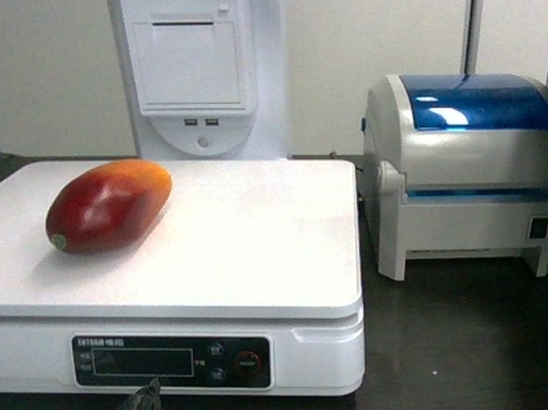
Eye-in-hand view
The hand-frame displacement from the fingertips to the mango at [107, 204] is 168 mm to the left, 82 mm down and 283 mm forward.
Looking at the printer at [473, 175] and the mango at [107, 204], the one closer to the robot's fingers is the mango.
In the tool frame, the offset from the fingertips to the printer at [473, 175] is 113 mm to the right, 102 mm down and 400 mm forward.
